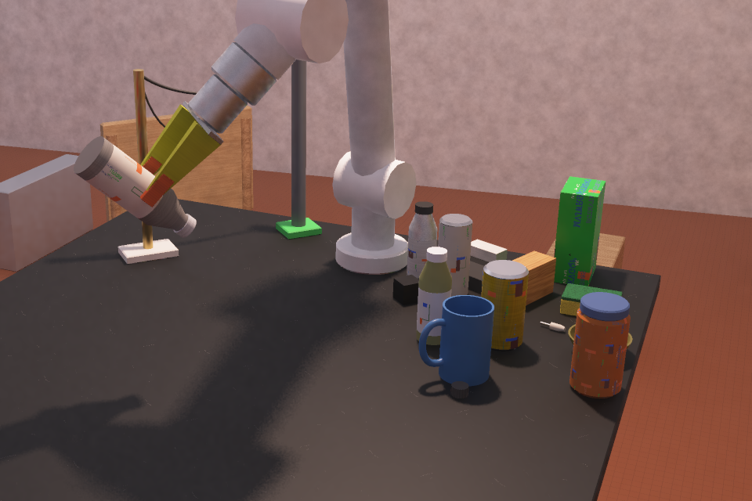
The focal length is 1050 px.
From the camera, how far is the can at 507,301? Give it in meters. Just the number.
1.52
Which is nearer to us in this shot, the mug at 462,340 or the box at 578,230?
mug
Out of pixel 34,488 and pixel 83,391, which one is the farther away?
pixel 83,391
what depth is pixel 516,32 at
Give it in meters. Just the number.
4.64
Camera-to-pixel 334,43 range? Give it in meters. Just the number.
1.35
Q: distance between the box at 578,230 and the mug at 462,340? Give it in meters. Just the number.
0.42
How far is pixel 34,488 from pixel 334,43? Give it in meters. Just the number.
0.65
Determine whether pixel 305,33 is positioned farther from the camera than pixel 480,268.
nope
